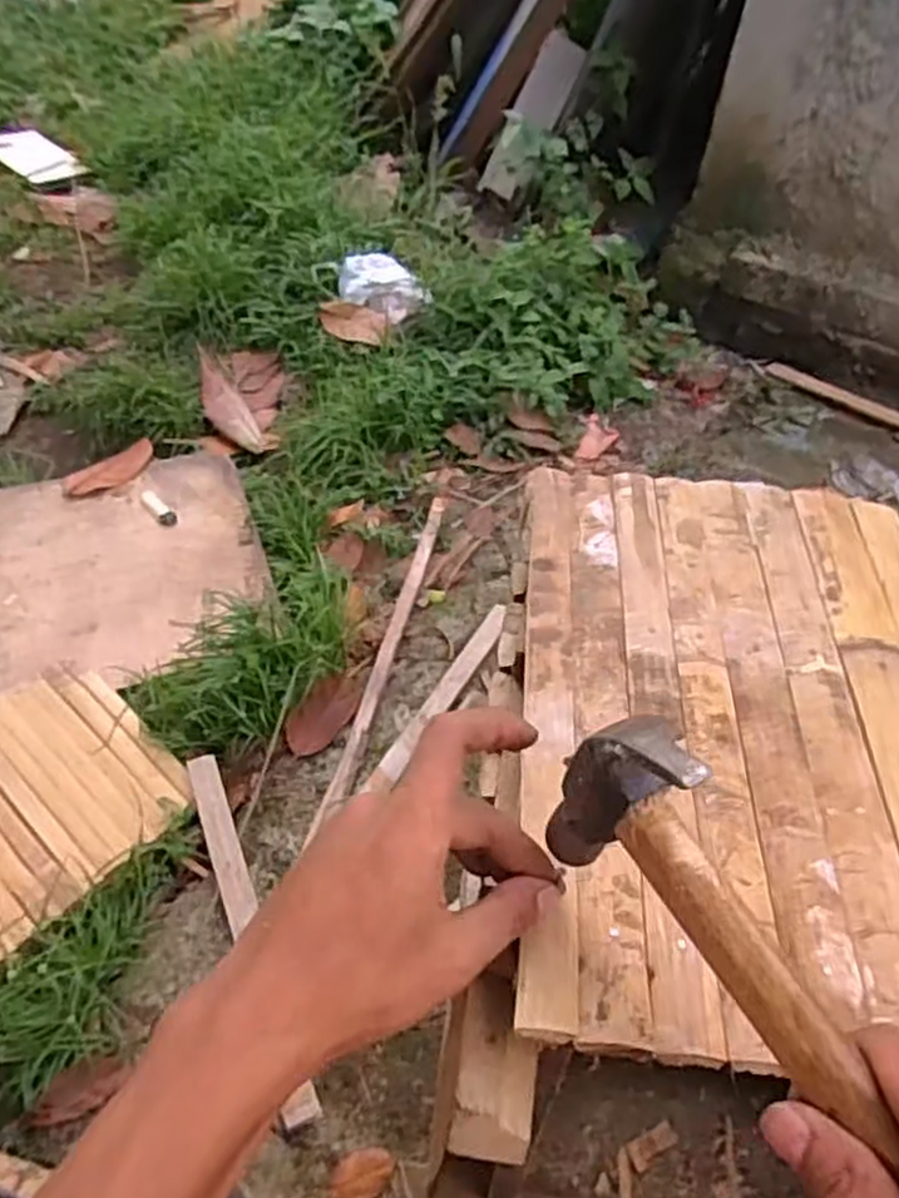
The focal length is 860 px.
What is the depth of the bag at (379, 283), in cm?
156.0
